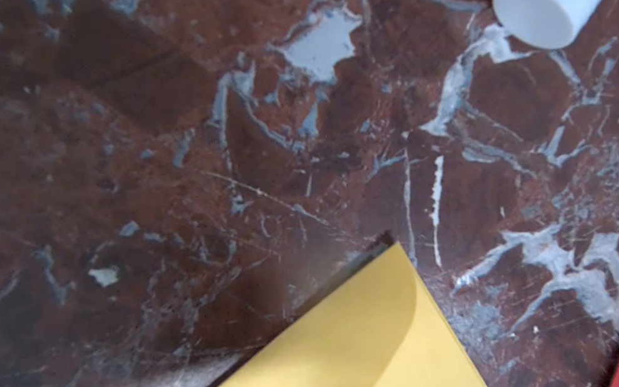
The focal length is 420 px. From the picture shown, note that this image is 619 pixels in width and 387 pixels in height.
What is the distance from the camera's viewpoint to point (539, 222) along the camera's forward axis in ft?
0.434

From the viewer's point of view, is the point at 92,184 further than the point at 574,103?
No

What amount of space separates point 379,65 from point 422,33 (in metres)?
0.015

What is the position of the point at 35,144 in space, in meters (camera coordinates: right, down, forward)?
(-0.063, -0.010, 0.102)

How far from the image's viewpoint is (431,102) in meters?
0.119

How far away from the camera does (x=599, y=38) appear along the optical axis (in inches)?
4.98

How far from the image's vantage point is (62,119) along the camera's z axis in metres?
0.103

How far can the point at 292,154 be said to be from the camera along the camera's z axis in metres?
0.114

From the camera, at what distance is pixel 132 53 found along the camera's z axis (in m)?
0.103

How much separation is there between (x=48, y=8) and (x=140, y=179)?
0.129ft

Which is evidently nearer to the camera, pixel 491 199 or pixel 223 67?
pixel 223 67

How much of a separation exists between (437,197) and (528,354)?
0.216 feet

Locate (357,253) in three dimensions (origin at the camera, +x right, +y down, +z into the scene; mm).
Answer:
(15, 17, 122)

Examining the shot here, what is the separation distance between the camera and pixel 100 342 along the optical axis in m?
0.112

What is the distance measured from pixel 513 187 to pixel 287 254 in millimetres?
73

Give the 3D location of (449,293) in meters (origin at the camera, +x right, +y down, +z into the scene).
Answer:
(0.045, 0.030, 0.130)

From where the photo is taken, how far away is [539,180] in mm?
130

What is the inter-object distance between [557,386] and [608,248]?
0.050 m

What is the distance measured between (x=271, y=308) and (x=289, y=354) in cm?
1.4

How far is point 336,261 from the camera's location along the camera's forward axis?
121 millimetres

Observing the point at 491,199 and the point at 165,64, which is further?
the point at 491,199
